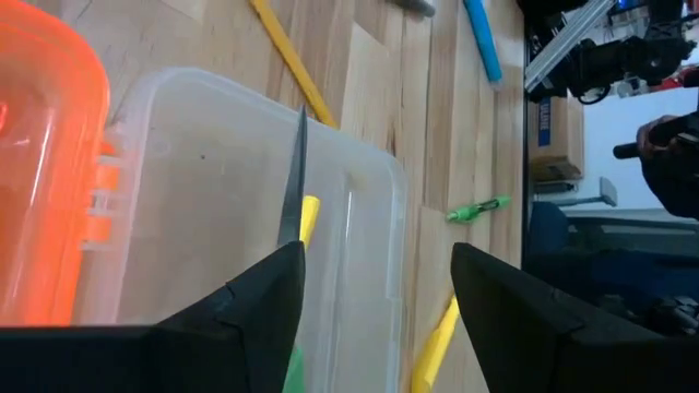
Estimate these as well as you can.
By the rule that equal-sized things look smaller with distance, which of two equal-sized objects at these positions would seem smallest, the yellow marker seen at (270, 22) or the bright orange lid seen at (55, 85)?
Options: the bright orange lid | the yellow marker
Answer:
the yellow marker
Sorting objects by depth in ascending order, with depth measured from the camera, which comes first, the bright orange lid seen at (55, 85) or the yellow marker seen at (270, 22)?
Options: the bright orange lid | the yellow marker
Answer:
the bright orange lid
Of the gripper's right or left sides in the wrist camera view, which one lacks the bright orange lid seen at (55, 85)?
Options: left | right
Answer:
right
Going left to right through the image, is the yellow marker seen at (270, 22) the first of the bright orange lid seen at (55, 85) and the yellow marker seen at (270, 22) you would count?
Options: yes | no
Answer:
no
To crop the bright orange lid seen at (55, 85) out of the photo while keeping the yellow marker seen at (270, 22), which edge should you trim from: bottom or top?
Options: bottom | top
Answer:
bottom
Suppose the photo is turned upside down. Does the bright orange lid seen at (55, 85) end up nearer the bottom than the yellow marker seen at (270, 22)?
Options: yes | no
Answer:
no
